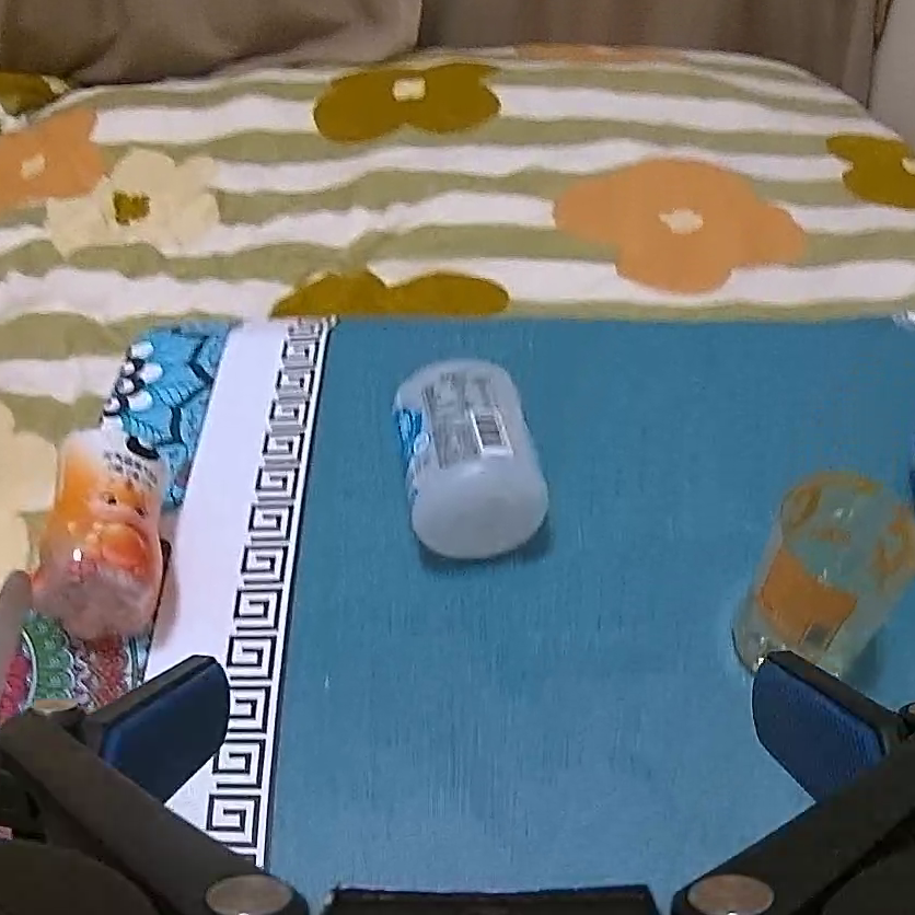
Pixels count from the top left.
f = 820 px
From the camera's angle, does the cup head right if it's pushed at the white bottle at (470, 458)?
No.
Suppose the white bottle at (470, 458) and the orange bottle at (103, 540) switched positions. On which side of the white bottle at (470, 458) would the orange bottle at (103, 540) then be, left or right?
Right.
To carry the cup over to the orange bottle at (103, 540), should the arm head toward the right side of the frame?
No.
